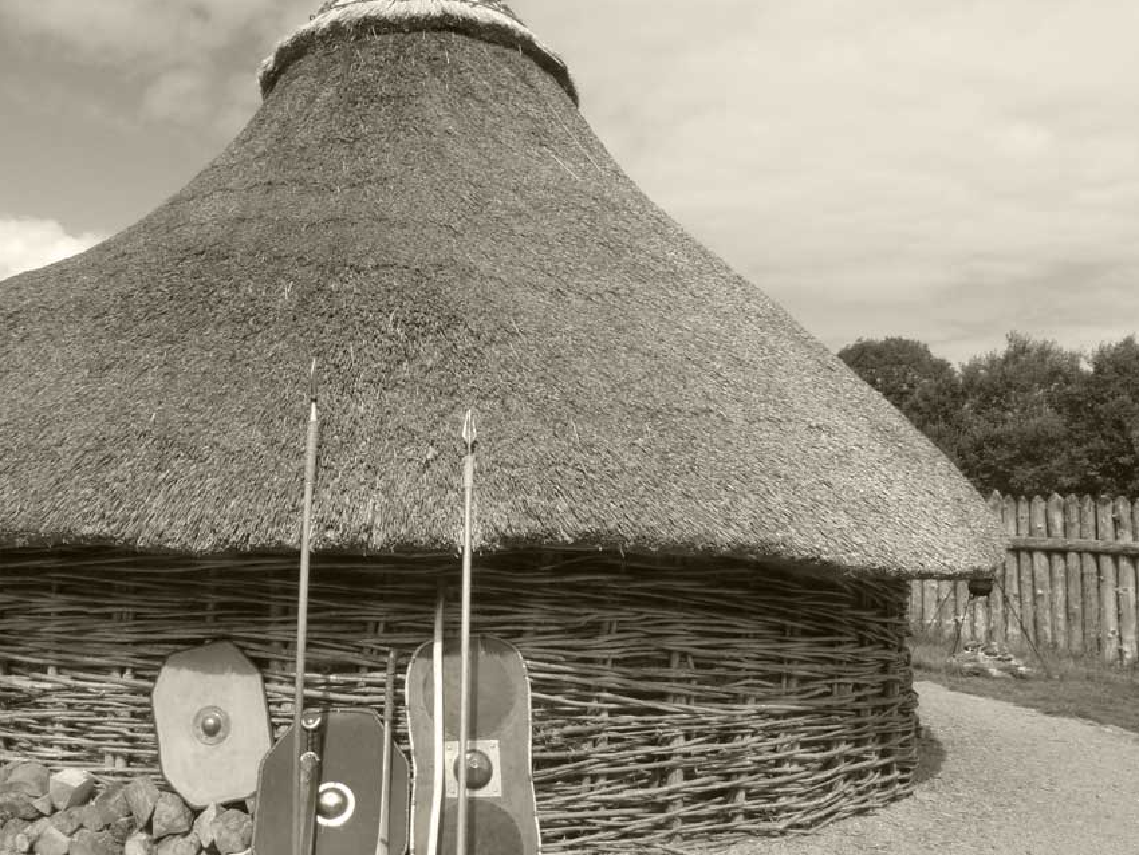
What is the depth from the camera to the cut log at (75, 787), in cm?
557.4
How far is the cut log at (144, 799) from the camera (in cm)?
541.8
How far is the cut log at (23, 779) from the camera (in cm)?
568.0
